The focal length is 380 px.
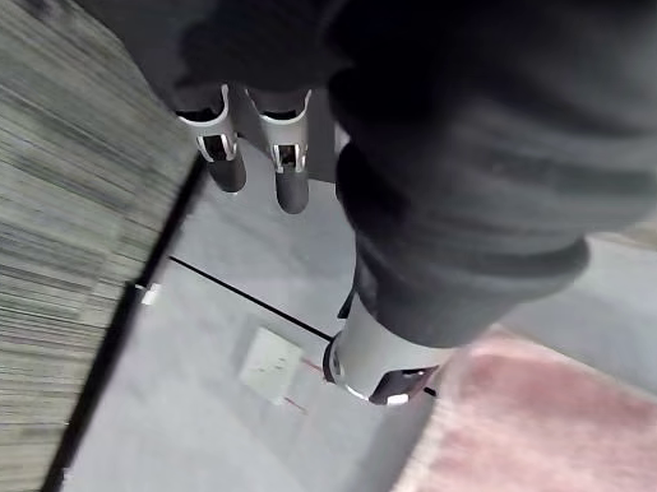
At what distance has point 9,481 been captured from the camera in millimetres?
678

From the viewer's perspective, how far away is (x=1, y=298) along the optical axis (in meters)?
0.630

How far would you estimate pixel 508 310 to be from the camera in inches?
3.75

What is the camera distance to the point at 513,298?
0.247 feet

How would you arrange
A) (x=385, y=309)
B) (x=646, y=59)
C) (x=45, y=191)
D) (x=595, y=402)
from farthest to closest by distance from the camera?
(x=45, y=191)
(x=595, y=402)
(x=385, y=309)
(x=646, y=59)

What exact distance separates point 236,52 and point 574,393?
1.094 feet

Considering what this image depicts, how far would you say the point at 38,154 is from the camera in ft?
2.002

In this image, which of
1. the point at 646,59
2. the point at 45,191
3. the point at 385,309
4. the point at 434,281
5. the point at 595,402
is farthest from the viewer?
the point at 45,191

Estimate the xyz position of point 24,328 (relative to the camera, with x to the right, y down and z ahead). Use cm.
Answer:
(-51.0, 13.9, 66.9)

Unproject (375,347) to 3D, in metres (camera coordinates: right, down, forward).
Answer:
(0.016, 0.034, 0.128)

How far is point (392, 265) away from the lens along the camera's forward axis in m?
0.072

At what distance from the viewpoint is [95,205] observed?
2.290ft

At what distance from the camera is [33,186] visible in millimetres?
617

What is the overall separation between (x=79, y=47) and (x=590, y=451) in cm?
79.8

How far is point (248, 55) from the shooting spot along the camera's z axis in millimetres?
77

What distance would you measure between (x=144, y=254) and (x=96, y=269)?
5.03 inches

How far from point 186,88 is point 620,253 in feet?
1.269

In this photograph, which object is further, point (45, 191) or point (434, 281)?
point (45, 191)

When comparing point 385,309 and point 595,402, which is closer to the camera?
point 385,309

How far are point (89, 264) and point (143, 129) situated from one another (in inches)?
10.42

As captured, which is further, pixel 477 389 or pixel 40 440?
pixel 40 440

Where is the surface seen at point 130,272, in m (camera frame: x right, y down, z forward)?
(-0.337, 0.045, 0.675)

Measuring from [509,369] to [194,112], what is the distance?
0.309 m
